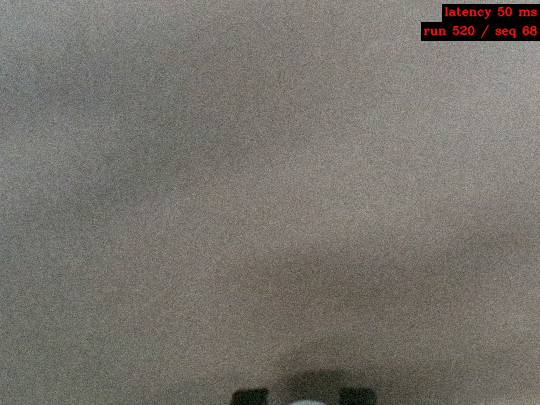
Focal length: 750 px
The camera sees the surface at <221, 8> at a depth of 14.4 centimeters.
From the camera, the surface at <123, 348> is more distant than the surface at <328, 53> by 2.7 centimeters.
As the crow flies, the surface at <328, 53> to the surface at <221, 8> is 2.3 centimeters.
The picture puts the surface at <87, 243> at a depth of 16.4 centimeters.
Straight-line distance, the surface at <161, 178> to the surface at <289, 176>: 2.7 centimeters.
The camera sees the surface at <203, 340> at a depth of 17.1 centimeters.
